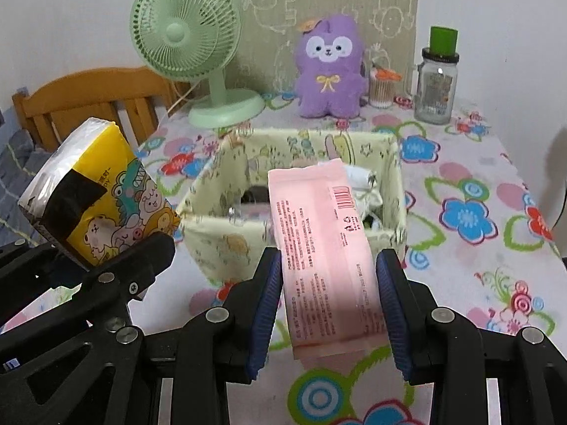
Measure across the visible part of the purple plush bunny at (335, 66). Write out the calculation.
Actual size ~ 12.5 cm
Endpoints: (296, 66), (360, 66)
Size in the image = 360 - 296 = 64 px
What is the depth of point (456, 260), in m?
0.310
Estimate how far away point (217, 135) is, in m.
0.541
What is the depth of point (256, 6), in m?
0.586
